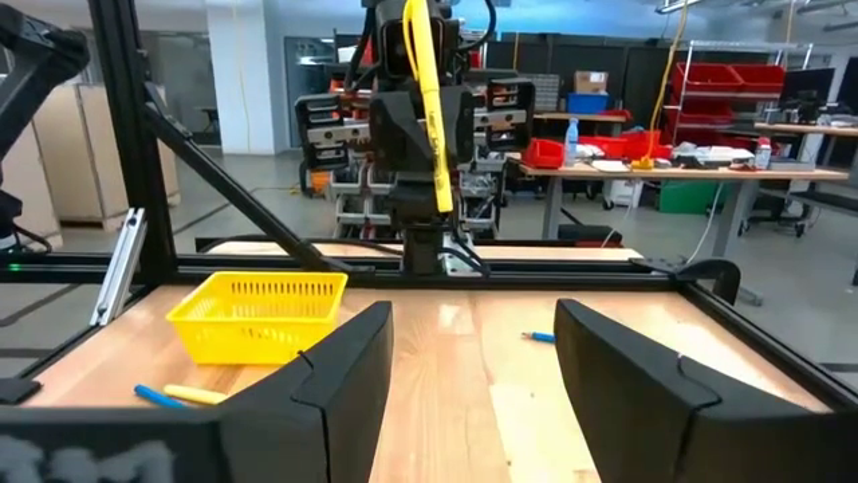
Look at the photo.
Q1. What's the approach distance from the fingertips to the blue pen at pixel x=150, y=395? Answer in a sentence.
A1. In the pointing direction, the distance still to close between the jaws and the blue pen at pixel x=150, y=395 is 200 mm.

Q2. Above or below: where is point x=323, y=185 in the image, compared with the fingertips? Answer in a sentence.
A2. In the image, point x=323, y=185 is above the fingertips.

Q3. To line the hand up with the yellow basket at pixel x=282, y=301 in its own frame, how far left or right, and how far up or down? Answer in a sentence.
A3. To line the gripper up with the yellow basket at pixel x=282, y=301 in its own frame, it should move 187 mm to the left and 186 mm down.

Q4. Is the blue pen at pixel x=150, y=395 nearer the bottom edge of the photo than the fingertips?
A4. Yep.

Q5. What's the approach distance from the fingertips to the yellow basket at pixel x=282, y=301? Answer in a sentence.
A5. In the pointing direction, the distance still to close between the jaws and the yellow basket is 352 mm.

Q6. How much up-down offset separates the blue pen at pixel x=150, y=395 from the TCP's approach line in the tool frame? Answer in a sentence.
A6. To bring the jaws onto the blue pen at pixel x=150, y=395 vertically in the wrist view, the gripper should travel 195 mm down.

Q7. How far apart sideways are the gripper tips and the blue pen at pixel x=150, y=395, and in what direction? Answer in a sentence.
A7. The left/right displacement of the blue pen at pixel x=150, y=395 relative to the tool tip is 252 mm to the left.

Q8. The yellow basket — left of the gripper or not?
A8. Yep.

